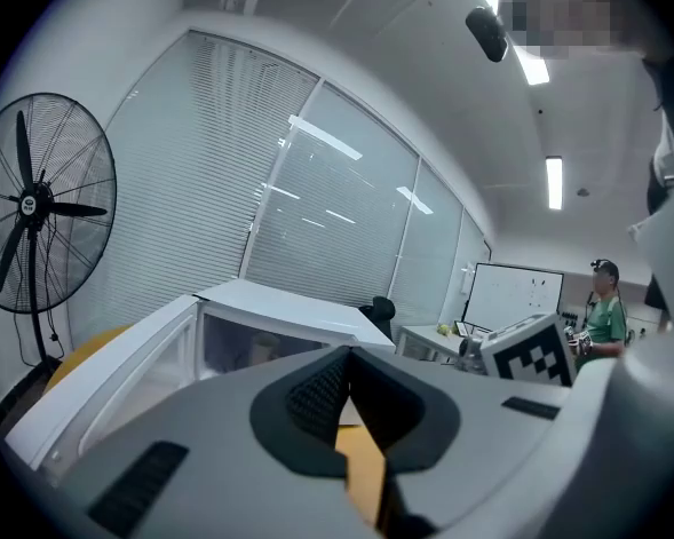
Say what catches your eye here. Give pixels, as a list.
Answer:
- whiteboard (514,295)

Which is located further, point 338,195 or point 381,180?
point 381,180

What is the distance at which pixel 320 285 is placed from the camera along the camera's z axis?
1.078 m

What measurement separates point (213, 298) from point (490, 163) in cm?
360.1

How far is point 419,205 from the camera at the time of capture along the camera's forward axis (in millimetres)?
1431

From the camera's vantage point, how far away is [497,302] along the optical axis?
1.711m

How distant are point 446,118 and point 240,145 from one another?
2.434 m

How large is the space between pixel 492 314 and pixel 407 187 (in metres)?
1.953

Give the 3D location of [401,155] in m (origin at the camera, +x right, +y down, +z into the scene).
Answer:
(0.539, -0.978, 1.249)

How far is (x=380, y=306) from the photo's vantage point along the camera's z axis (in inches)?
42.58

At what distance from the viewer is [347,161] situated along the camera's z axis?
3.382 ft

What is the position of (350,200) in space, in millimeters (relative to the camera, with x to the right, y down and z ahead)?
(88, -455, 1089)

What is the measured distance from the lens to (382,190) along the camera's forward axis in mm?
1204

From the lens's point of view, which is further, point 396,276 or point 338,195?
point 396,276

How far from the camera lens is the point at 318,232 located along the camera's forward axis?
1017 mm

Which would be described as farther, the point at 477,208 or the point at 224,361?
the point at 477,208

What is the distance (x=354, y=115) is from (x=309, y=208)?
816mm

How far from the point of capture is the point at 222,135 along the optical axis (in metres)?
0.663
